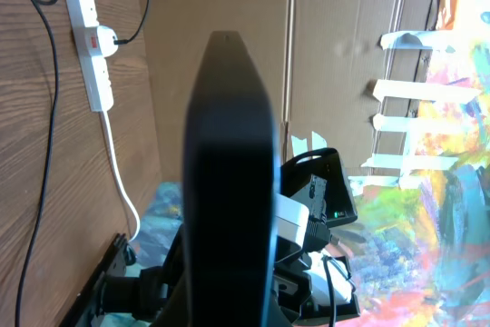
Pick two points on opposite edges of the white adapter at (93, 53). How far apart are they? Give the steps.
True span: about 6.5 cm
Edges: (79, 57), (116, 49)
Span in the image = sqrt((116 - 79)^2 + (57 - 49)^2) = 38 px
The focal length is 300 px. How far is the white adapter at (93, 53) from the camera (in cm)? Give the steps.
Distance = focal length * true span / span in the image = 300 * 6.5 / 38 = 51.3 cm
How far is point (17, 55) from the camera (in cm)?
37.7
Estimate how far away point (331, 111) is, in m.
0.95
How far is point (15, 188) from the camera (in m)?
0.37
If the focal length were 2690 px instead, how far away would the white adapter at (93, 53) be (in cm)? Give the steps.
Distance = focal length * true span / span in the image = 2690 * 6.5 / 38 = 460.1 cm
